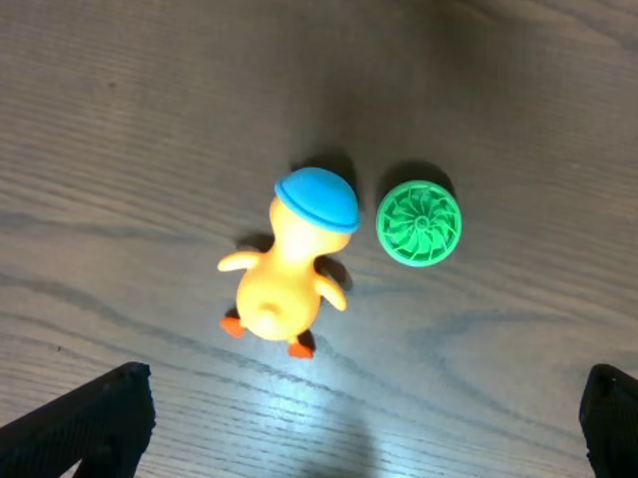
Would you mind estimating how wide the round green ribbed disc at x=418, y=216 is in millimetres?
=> 50 mm
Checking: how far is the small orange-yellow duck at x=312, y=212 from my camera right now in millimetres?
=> 247 mm
